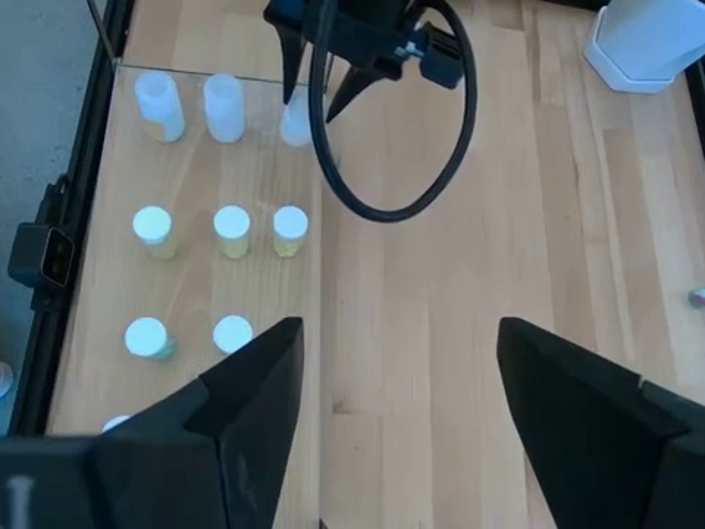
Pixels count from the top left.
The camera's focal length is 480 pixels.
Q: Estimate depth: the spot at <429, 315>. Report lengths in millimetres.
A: It's about 481 millimetres away.
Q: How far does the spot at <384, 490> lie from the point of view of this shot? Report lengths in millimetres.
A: It's about 425 millimetres away.
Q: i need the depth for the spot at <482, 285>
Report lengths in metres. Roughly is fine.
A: Depth: 0.50 metres.
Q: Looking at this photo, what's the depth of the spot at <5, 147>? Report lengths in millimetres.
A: That's 1289 millimetres.
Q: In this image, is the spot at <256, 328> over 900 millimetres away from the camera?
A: no
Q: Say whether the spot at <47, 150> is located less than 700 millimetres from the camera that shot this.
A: no
